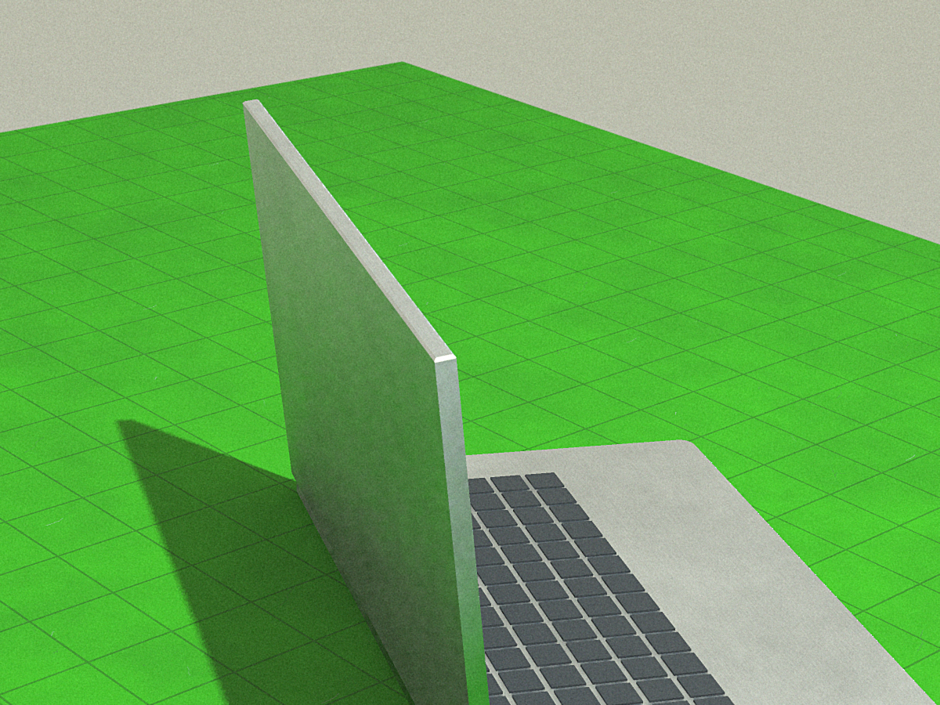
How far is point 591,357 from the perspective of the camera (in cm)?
135.4

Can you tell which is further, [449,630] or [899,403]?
[899,403]

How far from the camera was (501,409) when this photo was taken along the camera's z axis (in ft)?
4.17

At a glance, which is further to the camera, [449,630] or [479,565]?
[479,565]

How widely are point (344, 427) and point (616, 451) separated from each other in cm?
25.4

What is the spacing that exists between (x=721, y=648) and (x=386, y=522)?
0.18m

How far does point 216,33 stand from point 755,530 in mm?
3566

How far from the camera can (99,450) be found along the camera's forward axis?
118.8cm

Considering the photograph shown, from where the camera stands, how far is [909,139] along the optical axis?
13.590 ft

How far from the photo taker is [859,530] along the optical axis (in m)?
1.16

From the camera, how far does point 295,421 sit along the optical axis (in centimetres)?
111.2

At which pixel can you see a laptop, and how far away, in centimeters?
(552, 527), 110.8 centimeters

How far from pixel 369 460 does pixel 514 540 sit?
0.553 ft

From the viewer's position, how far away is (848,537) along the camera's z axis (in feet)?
3.77

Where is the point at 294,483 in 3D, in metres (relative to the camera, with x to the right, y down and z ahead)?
(-0.091, 0.068, 1.165)

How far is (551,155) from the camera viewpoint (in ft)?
5.69

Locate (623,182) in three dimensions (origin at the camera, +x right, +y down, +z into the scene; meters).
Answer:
(0.115, -0.128, 1.683)
